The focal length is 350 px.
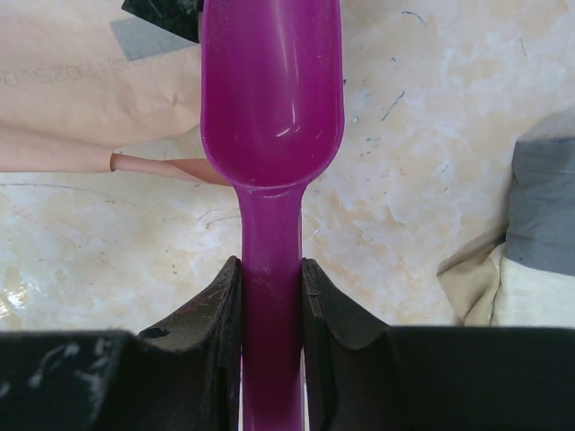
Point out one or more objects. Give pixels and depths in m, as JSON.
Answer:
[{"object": "magenta scoop", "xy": [272, 89], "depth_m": 0.145}]

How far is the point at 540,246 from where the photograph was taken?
0.827 feet

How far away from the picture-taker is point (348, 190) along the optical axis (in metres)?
0.257

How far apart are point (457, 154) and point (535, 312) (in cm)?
13.9

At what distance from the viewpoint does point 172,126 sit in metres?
0.153

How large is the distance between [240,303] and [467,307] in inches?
10.16

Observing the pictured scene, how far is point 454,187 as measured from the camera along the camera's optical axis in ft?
0.892

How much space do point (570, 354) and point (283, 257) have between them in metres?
0.102

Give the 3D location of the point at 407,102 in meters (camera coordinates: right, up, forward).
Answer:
(0.082, 0.080, 0.240)

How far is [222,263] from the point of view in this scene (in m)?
0.260

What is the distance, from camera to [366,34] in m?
0.219

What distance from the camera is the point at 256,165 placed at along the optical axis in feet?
0.458

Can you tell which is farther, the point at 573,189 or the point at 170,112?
the point at 573,189

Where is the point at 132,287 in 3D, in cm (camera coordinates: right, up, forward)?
(-11.3, -5.0, 25.5)

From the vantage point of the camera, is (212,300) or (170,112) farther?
(170,112)

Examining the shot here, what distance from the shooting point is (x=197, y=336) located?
0.238 ft

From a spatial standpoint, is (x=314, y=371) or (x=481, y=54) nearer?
(x=314, y=371)

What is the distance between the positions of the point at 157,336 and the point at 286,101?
0.351 ft
